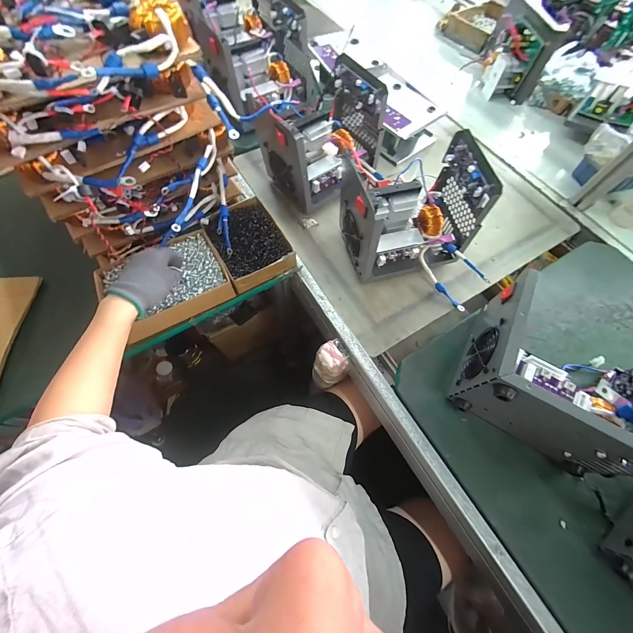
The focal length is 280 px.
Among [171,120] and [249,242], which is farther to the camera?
[249,242]

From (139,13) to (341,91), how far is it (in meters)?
0.374

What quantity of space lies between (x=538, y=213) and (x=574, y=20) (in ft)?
2.663

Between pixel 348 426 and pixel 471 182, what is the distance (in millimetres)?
494

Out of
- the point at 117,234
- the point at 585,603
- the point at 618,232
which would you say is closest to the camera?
the point at 585,603

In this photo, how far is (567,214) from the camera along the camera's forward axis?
644mm

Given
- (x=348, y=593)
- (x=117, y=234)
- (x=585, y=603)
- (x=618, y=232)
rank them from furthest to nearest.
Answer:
1. (x=618, y=232)
2. (x=117, y=234)
3. (x=585, y=603)
4. (x=348, y=593)

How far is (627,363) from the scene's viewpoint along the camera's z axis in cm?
47.8

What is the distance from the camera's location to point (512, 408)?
17.26 inches

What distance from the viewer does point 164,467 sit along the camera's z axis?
30.6 centimetres

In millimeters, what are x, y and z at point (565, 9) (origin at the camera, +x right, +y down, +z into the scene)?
(815, -1006, 932)

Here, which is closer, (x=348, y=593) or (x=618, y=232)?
(x=348, y=593)

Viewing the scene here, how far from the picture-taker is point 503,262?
59.6 centimetres

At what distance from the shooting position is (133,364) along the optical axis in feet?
3.132

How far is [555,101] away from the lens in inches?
31.05

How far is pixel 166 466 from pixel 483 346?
0.440m

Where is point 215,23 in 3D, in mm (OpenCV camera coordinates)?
(-278, -803, 780)

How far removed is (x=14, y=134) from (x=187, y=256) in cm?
25.2

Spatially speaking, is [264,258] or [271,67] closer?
[264,258]

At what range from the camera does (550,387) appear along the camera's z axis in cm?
36.8

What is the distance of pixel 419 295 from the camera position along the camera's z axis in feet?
1.830

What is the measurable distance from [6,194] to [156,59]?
546 millimetres

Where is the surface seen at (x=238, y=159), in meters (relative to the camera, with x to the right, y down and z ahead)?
(-0.192, -0.389, 0.704)
